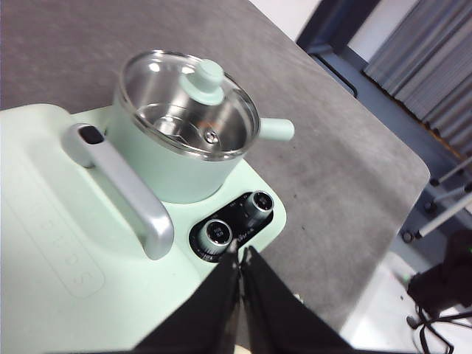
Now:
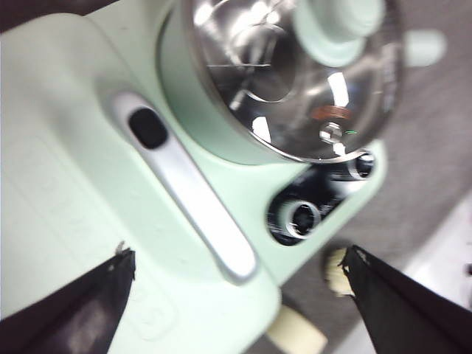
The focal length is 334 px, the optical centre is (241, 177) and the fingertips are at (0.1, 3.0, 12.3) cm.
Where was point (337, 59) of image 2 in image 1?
[211, 100]
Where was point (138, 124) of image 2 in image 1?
[85, 132]
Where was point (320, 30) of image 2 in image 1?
[197, 89]
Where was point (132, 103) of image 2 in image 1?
[82, 124]
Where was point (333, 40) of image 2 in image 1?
[206, 92]
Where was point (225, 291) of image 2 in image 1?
[150, 267]
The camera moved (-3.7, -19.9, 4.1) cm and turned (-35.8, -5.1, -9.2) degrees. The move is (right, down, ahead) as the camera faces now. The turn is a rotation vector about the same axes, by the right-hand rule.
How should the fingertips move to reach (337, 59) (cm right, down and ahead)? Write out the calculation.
In image 1: (211, 100)
Lens distortion: small
With the camera's turn undone = (211, 100) rotated by (35.8, 5.1, 9.2) degrees = (276, -206)
Disparity in y = -206 − 59 = -265 px
Pixels from centre = -206 − 177 = -383 px
Depth = (focal length × move down − pixels from centre × move ahead) / disparity = (334 × (-19.9) − (-383) × 4.1) / (-265) = (-6646.6 − (-1570.3)) / (-265) = -5076.3 / (-265) = 19.2 cm
Right of the camera = (x − centre x) × depth / focal length = (337 − 241) × 19.2 / 334 = 5.5 cm
Down from the camera = (y − centre y) × depth / focal length = (59 − 177) × 19.2 / 334 = -6.8 cm
Offset = (right, down, depth) − fingertips = (5.5, -6.8, 19.2) − (0.1, 3.0, 12.3) = (5.4, -9.8, 6.9) cm
Between the fingers? no
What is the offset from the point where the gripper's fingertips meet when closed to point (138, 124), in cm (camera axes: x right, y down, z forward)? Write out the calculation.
In image 1: (85, 132)
Lens distortion: small
With the camera's turn undone = (85, 132) rotated by (35.8, 5.1, 9.2) degrees = (101, -166)
Disparity in y = -166 − 124 = -290 px
Pixels from centre = -166 − 177 = -343 px
Depth = (focal length × move down − pixels from centre × move ahead) / disparity = (334 × (-19.9) − (-343) × 4.1) / (-290) = (-6646.6 − (-1406.3)) / (-290) = -5240.3 / (-290) = 18.1 cm
Right of the camera = (x − centre x) × depth / focal length = (138 − 241) × 18.1 / 334 = -5.6 cm
Down from the camera = (y − centre y) × depth / focal length = (124 − 177) × 18.1 / 334 = -2.9 cm
Offset = (right, down, depth) − fingertips = (-5.6, -2.9, 18.1) − (0.1, 3.0, 12.3) = (-5.7, -5.9, 5.8) cm
Between the fingers? no
